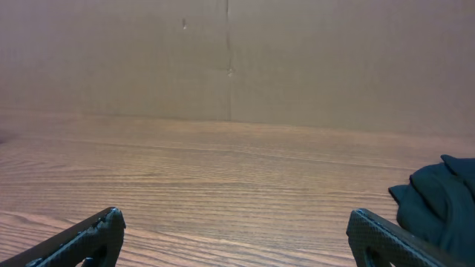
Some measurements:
Query: Is the black fabric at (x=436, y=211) left or right of the gripper, and by how much?
Result: 0.264 m to the right.
Query: Depth reading at the black fabric?
Result: 0.314 m.
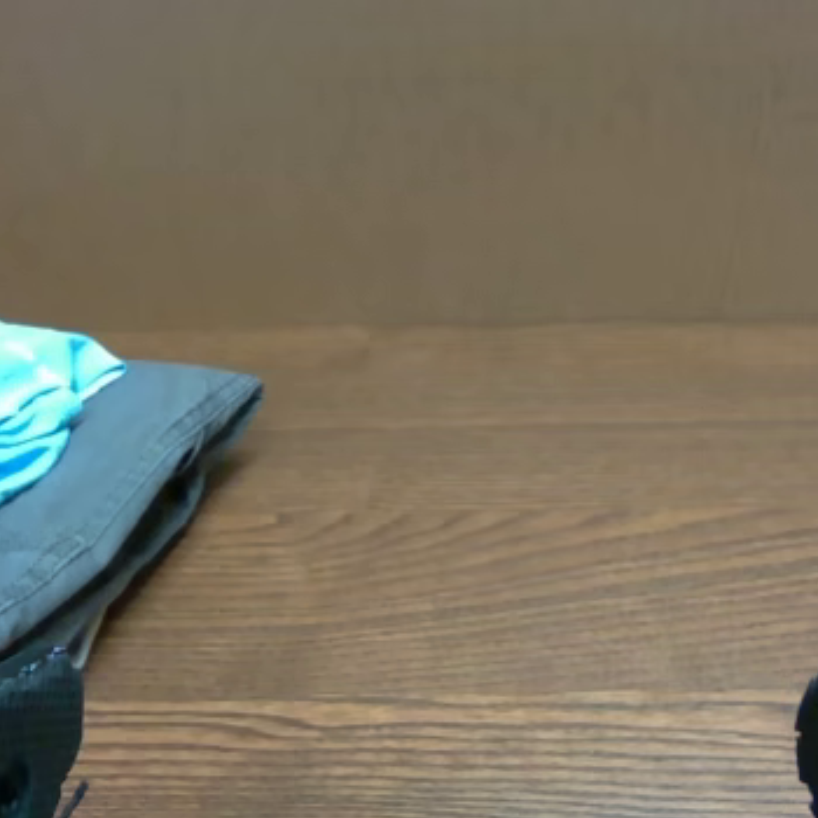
Query: Is the grey garment at (x=82, y=529) left or right of the gripper, and by how much?
Result: 0.145 m to the left.
Query: Depth reading at the grey garment at (x=82, y=529)?
Result: 0.301 m.
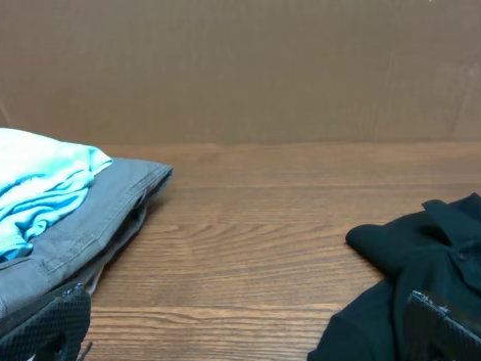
Query: Is the grey garment at (x=88, y=235) left or right of the gripper, and by how much?
Result: 0.145 m to the left.
Query: Depth reading at the grey garment at (x=88, y=235)?
Result: 0.297 m.
